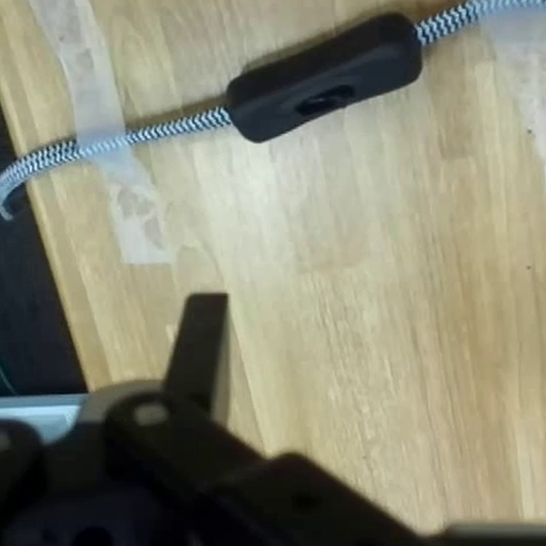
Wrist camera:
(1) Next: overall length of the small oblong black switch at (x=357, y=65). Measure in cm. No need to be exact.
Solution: Roughly 6 cm at its longest.
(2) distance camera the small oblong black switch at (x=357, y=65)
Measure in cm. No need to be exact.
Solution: Around 25 cm.
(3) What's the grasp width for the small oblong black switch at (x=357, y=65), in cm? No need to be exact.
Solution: About 2 cm.
